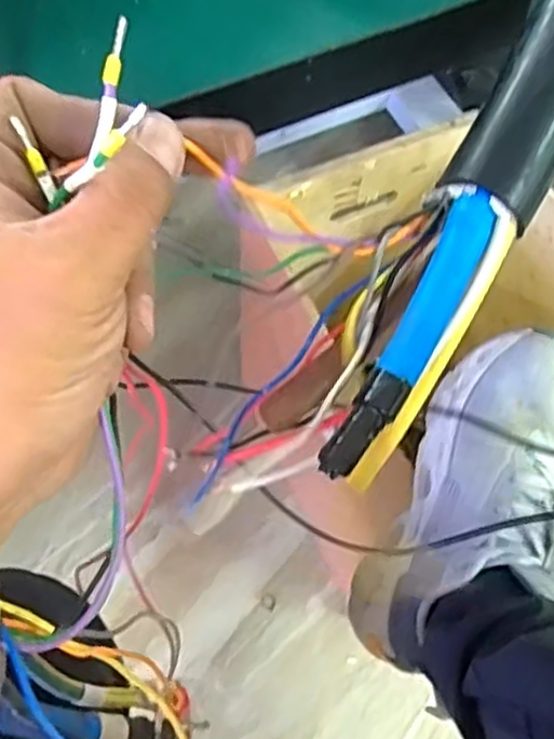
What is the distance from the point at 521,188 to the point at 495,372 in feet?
0.867

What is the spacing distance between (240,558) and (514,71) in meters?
0.852

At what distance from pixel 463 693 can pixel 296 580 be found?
610 millimetres

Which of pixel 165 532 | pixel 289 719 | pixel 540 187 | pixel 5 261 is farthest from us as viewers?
pixel 165 532

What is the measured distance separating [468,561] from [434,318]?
0.860ft

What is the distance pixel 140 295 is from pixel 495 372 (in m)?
0.378

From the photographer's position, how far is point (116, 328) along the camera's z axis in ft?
0.656

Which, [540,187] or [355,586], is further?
[355,586]

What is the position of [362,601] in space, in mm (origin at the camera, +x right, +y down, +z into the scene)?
(65, 175, 579)

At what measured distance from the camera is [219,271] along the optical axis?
37.7cm

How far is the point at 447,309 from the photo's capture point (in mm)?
280

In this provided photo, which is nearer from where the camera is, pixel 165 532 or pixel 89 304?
pixel 89 304

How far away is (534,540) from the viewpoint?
490 mm

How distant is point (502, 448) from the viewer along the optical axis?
51.8 cm

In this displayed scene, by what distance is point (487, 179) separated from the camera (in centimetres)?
28.9

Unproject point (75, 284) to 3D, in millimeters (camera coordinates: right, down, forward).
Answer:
(-50, -21, 185)

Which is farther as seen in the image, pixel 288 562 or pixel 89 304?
pixel 288 562

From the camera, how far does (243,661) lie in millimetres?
990

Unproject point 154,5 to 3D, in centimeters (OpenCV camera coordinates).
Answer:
(-5.2, -15.5, 31.6)

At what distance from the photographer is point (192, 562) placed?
104.1 cm

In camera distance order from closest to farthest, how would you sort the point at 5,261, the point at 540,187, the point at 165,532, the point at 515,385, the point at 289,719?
1. the point at 5,261
2. the point at 540,187
3. the point at 515,385
4. the point at 289,719
5. the point at 165,532

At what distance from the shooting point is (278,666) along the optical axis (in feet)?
3.242

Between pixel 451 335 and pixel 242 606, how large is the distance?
81.2cm
